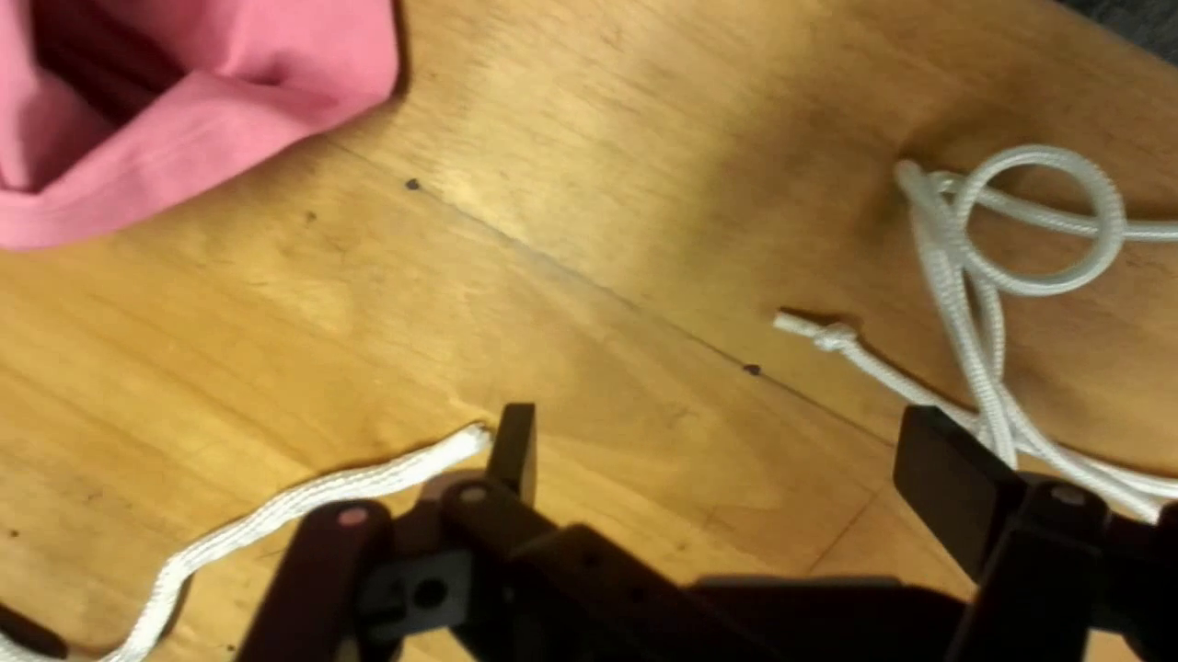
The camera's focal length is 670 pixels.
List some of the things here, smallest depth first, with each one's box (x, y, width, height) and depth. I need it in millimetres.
white rope: [774, 145, 404, 376]; 228 mm
pink cloth: [0, 0, 398, 249]; 238 mm
white rope: [0, 424, 491, 238]; 303 mm

